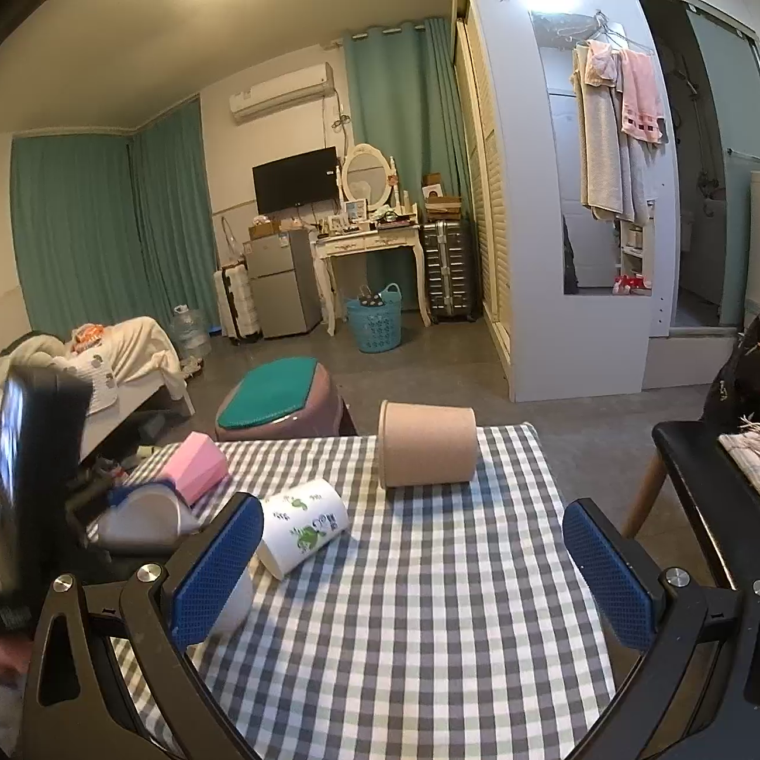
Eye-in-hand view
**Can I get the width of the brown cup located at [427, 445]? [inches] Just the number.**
3.6

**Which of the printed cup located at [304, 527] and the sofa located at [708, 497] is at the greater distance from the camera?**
sofa

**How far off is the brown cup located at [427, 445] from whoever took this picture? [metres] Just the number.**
0.318

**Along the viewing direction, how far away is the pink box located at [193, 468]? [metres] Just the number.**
0.353

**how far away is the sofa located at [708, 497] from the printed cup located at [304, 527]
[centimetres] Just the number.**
46.5

